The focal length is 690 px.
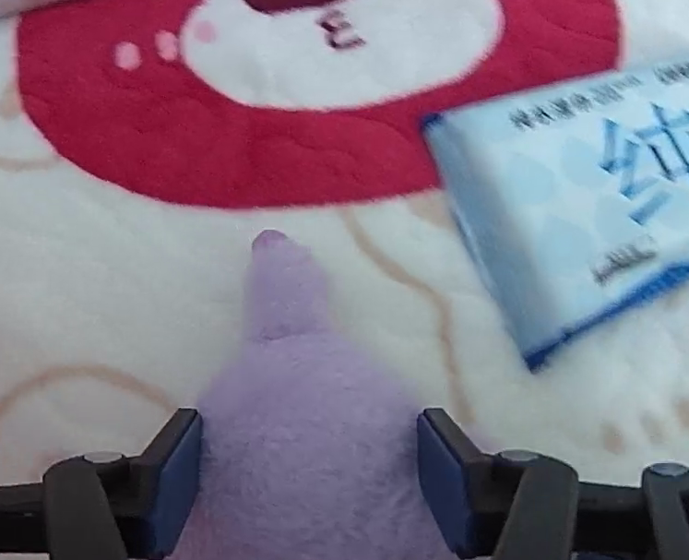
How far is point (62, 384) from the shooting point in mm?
184

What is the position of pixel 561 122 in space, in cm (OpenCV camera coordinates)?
(6.7, -4.8, 20.1)

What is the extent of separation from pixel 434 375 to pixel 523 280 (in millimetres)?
36

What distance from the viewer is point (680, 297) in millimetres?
198

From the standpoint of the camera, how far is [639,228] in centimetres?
18.3

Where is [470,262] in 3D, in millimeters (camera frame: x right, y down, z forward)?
(37, -5, 200)

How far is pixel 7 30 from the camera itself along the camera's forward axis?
0.745 feet

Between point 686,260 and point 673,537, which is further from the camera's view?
point 686,260

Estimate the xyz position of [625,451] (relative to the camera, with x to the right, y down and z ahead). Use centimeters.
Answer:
(8.0, 4.9, 18.1)

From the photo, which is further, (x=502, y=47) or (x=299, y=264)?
(x=502, y=47)

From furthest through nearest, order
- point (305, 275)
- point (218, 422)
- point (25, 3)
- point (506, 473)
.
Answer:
point (25, 3) → point (305, 275) → point (218, 422) → point (506, 473)

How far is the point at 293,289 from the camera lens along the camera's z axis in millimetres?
164

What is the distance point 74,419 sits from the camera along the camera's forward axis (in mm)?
180

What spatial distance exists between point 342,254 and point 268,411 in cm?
7.0

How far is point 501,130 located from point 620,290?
6.0 centimetres

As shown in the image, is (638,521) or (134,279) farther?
(134,279)

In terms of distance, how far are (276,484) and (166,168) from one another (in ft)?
0.38

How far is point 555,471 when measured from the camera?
99 mm

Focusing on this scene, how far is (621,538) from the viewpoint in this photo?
0.304 ft

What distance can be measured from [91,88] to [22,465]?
4.97 inches

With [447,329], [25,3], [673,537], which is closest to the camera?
[673,537]

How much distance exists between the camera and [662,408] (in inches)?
7.30

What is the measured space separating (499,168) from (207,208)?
0.09m
